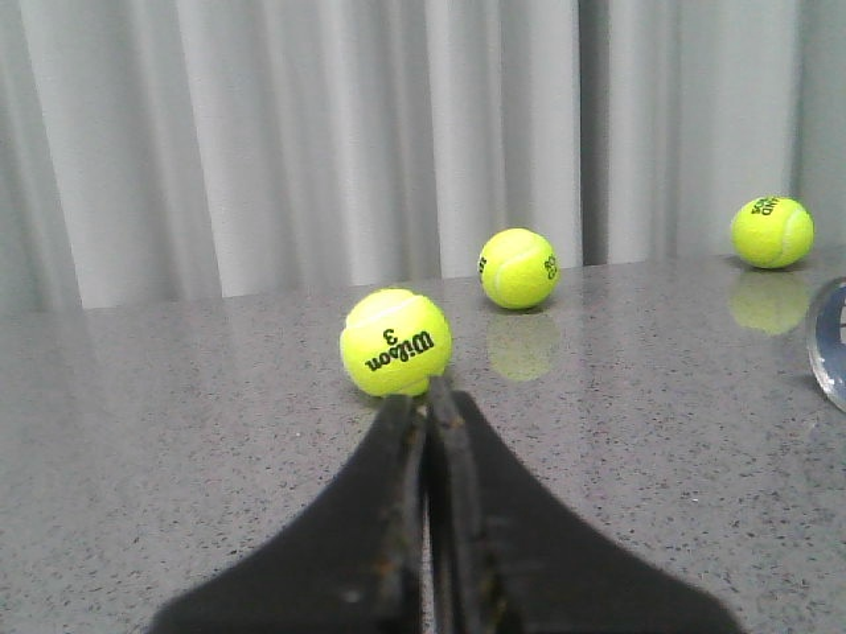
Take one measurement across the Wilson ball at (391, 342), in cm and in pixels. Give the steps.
True size ≈ 6.8 cm
Edges: (340, 342), (452, 342)
Size in the image = 452 - 340 = 112 px
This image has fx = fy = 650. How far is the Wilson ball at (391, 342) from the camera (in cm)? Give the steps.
Depth = focal length * true size / size in the image = 650 * 6.8 / 112 = 39.5 cm
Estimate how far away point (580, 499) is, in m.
0.288
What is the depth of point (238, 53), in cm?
62.9
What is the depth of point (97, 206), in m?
0.650
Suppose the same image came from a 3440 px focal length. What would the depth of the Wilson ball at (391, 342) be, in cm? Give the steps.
Depth = focal length * true size / size in the image = 3440 * 6.8 / 112 = 208.9 cm
